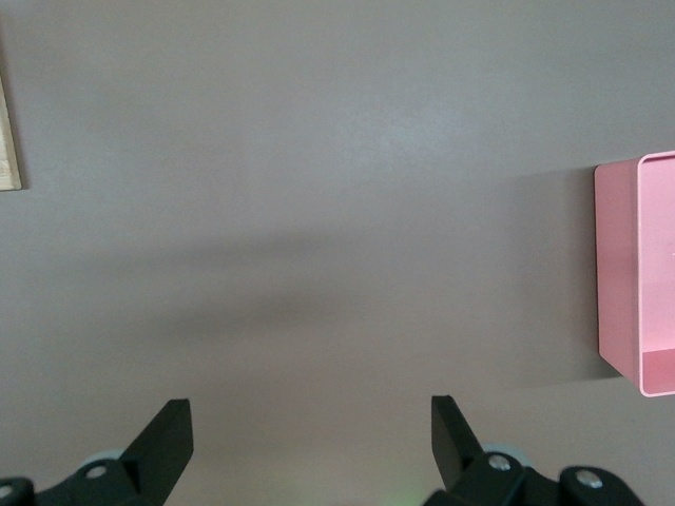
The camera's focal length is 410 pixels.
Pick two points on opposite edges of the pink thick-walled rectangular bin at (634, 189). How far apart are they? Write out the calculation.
Real size ≈ 30.2 cm
Opposite edges: (634, 159), (634, 383)
Size in the image = 383 - 159 = 224 px
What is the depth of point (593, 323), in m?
0.622
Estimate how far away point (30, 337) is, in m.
0.617
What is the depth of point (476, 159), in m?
0.578
